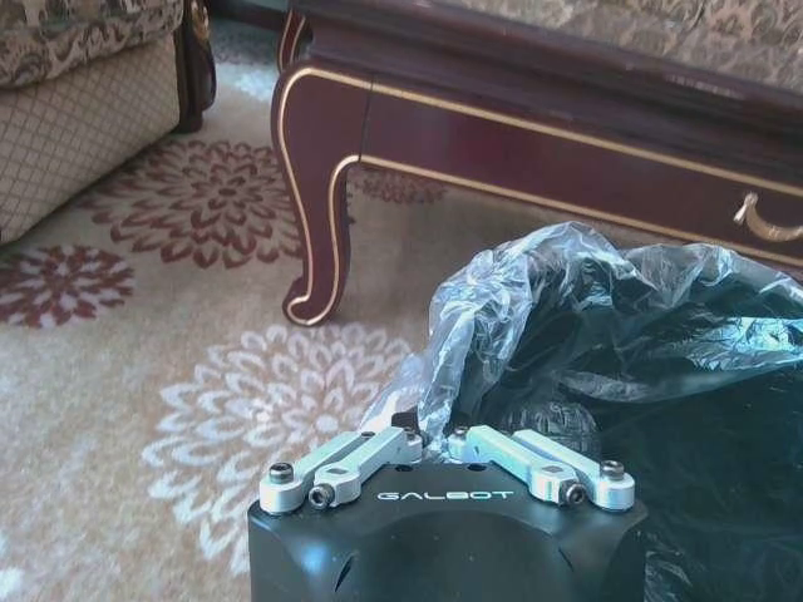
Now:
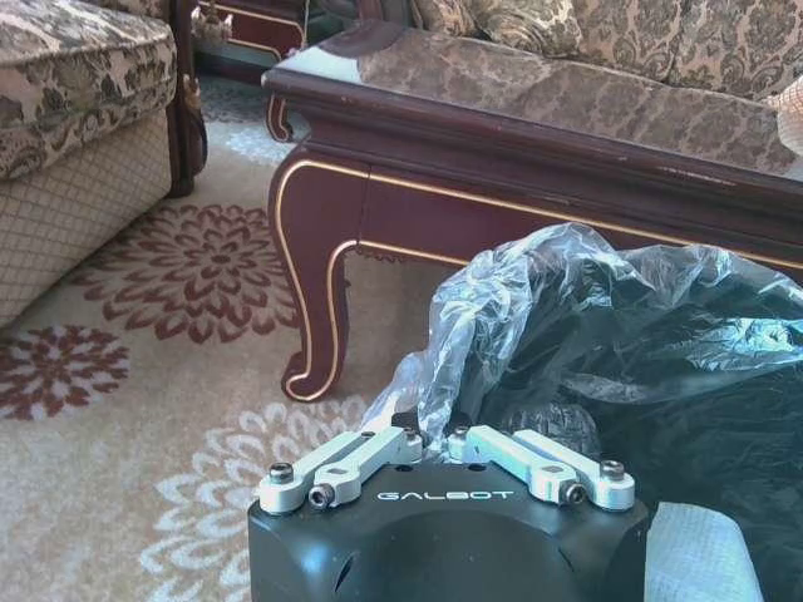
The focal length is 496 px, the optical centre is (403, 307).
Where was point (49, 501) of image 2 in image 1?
[57, 398]
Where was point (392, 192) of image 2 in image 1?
[394, 104]
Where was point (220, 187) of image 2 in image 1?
[228, 125]
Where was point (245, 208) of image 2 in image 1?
[253, 146]
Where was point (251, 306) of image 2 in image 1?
[256, 237]
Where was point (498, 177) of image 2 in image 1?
[502, 89]
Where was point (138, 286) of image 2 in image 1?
[145, 213]
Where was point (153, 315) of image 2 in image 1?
[160, 240]
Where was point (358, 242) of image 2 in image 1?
[360, 158]
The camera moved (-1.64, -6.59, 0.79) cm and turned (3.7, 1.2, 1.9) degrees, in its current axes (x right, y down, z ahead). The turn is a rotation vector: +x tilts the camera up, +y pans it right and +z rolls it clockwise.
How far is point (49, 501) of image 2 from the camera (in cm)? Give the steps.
Same point in image 1: (57, 398)
Lens distortion: small
Without the rotation = (57, 398) rotated by (-3.7, -1.2, -1.9) degrees = (40, 445)
Parallax in y = 445 − 501 = -56 px
Pixels from centre = 445 − 307 = 138 px
Depth = (focal length × move down − pixels from centre × move ahead) ÷ parallax = (496 × (-6.59) − 138 × 0.79) ÷ (-56) = (-3268.64 − 109.02) ÷ (-56) = -3377.66 ÷ (-56) = 60.3 cm
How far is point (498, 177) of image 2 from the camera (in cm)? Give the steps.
Same point in image 1: (502, 89)
Lens distortion: small
Without the rotation = (502, 89) rotated by (-3.7, -1.2, -1.9) degrees = (482, 124)
Parallax in y = 124 − 177 = -53 px
Pixels from centre = 124 − 307 = -183 px
Depth = (focal length × move down − pixels from centre × move ahead) ÷ parallax = (496 × (-6.59) − (-183) × 0.79) ÷ (-53) = (-3268.64 − (-144.57)) ÷ (-53) = -3124.07 ÷ (-53) = 58.9 cm
